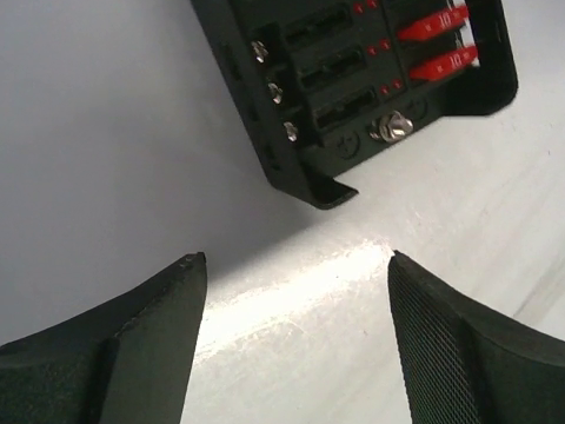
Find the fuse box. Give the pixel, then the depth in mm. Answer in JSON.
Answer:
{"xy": [356, 50], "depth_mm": 132}

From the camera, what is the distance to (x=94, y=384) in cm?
7.3

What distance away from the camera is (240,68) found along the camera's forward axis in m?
0.12

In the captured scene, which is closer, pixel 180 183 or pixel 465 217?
pixel 180 183

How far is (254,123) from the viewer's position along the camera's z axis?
5.44 inches

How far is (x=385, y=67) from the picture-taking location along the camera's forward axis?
0.14 m

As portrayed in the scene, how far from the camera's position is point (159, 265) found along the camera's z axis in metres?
0.15

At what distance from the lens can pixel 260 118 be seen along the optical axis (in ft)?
0.43

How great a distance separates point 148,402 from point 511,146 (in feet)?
0.59

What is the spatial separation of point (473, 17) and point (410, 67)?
0.100ft

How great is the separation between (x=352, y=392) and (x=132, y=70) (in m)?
0.15

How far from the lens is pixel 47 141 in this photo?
0.13 metres

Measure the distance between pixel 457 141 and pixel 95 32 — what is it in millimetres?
139

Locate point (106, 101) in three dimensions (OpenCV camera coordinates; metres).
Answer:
(-0.051, -0.032, 0.134)

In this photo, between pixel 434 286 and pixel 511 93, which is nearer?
pixel 434 286

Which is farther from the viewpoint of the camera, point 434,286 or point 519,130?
point 519,130

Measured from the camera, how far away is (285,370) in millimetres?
177

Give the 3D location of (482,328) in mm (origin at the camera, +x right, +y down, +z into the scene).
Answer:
(37, 22, 84)
